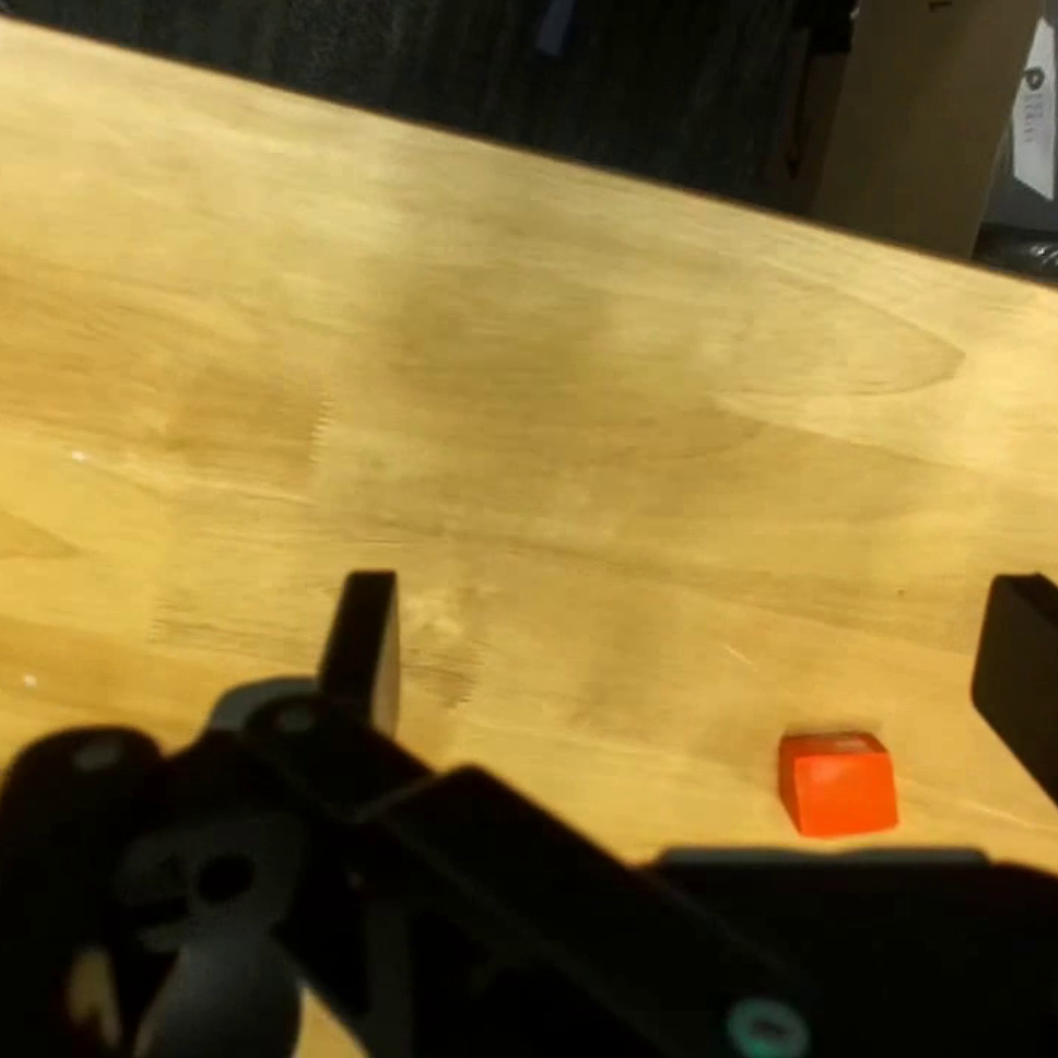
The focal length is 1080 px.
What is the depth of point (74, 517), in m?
0.43
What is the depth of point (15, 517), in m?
0.43
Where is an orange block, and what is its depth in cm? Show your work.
Pixel: (830, 766)
Opposite edges: (779, 787), (892, 781)
Apparent size = √((892 - 779)² + (787 - 781)²) = 113 px
Real size ≈ 4.6 cm
Depth = focal length × real size / apparent size = 1080 × 4.6 / 113 = 44.0 cm
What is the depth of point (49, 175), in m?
0.38
